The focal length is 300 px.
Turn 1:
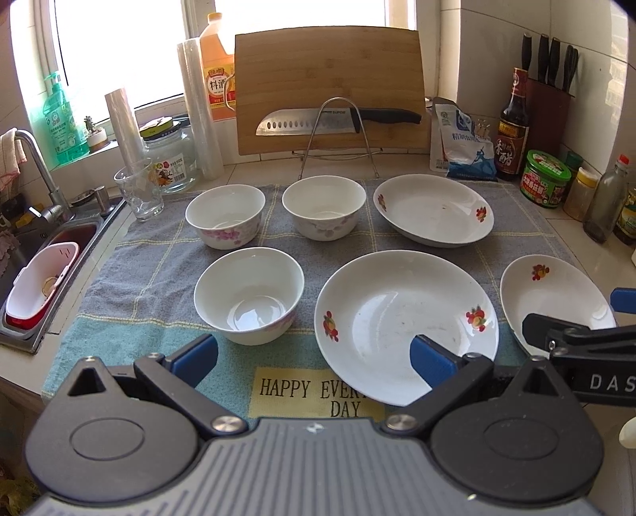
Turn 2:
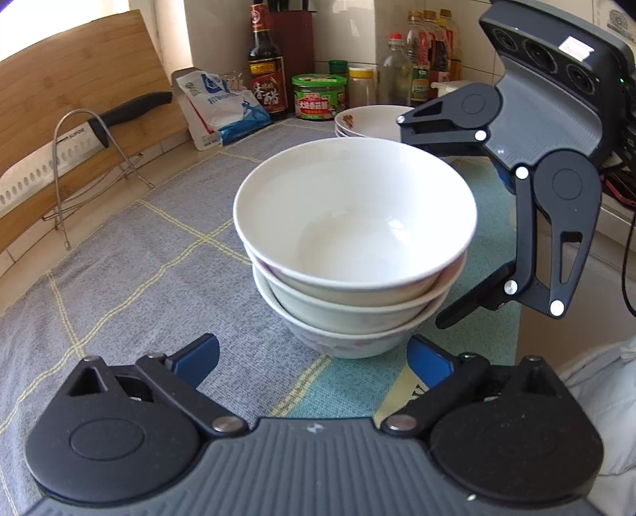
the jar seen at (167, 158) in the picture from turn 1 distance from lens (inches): 19.4
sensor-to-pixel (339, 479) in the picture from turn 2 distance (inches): 1.6
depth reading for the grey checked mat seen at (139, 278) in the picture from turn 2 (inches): 8.9
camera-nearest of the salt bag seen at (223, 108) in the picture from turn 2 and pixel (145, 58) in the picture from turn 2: pixel (145, 58) in the picture from turn 2
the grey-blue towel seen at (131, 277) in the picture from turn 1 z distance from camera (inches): 14.7
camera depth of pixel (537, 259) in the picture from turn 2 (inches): 4.6
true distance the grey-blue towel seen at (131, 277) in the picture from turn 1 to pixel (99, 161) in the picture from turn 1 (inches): 18.1
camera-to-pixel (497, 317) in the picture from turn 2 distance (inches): 7.0
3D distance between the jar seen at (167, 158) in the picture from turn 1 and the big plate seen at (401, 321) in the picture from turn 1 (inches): 19.7
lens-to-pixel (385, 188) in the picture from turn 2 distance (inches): 6.7
